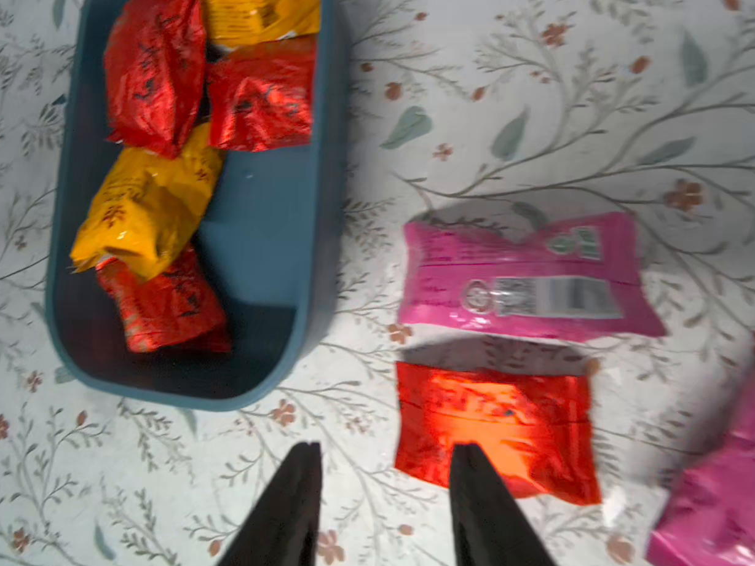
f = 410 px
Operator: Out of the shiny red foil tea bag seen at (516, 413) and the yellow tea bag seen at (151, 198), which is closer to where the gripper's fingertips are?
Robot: The shiny red foil tea bag.
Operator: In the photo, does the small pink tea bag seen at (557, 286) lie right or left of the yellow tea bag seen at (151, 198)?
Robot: Right.
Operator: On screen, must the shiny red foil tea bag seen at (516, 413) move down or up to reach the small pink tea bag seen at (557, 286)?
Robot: Up.
